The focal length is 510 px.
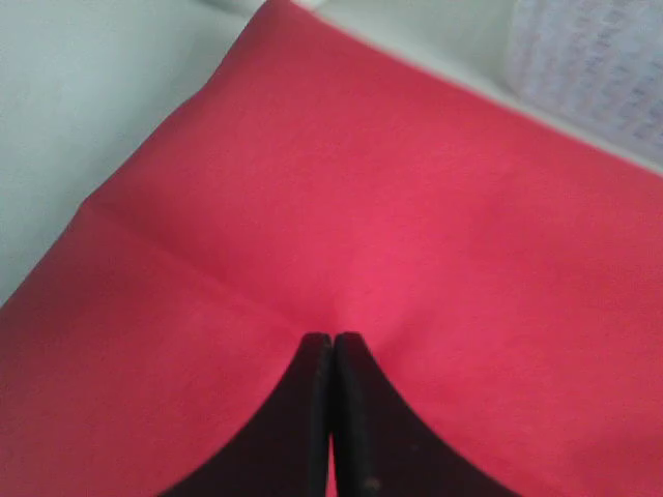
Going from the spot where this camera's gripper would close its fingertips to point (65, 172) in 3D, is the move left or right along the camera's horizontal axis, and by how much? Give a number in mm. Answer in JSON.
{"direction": "left", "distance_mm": 126}

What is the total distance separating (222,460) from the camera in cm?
6.9

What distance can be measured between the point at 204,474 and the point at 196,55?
9.96 inches

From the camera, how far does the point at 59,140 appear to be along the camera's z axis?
0.253 metres

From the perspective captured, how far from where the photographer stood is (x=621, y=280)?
20.1 centimetres

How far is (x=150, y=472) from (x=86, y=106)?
181mm

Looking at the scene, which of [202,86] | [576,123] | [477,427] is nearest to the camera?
[477,427]

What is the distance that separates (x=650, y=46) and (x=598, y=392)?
0.408 feet

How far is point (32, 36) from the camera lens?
11.24 inches

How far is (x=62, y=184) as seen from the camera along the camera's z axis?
0.240 metres

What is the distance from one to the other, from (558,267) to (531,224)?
20 mm

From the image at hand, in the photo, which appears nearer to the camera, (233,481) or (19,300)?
(233,481)

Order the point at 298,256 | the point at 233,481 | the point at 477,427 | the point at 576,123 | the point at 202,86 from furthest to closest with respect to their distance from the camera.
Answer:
the point at 202,86, the point at 576,123, the point at 298,256, the point at 477,427, the point at 233,481

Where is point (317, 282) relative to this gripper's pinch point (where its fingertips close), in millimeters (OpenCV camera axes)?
(-6, -12, 81)

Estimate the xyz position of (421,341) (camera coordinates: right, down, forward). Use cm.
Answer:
(3.5, 4.3, 19.2)

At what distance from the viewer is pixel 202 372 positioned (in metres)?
0.189

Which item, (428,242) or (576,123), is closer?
(428,242)

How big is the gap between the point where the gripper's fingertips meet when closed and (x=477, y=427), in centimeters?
8.6

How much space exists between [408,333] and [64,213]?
162mm

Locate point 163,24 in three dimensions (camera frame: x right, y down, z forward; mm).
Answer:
(-94, -115, 291)

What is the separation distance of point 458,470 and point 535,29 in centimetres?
18.7

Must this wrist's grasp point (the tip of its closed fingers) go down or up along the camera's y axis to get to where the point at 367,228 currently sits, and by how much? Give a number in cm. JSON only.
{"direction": "up", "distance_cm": 3.4}

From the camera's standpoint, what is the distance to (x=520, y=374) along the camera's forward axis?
18.8cm

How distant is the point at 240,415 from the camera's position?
18.2 cm

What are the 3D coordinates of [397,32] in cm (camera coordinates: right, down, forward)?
(3.7, -10.6, 27.9)

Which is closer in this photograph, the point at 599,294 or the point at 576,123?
the point at 599,294

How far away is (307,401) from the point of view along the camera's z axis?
0.085 meters
